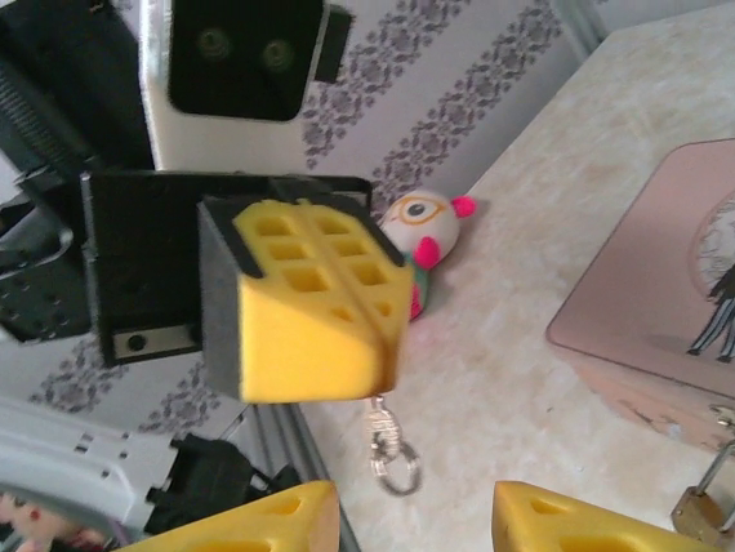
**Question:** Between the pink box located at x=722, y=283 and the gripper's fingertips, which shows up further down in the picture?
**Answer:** the gripper's fingertips

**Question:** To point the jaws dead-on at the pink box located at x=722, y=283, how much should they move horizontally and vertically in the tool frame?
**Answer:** 16.1 centimeters right; 2.6 centimeters down

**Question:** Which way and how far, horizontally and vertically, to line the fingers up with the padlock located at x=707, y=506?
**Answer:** 15.3 centimeters right; 13.0 centimeters down

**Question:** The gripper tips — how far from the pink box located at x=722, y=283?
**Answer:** 23.8 centimeters

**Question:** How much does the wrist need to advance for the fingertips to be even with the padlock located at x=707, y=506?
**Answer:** 12.2 centimeters

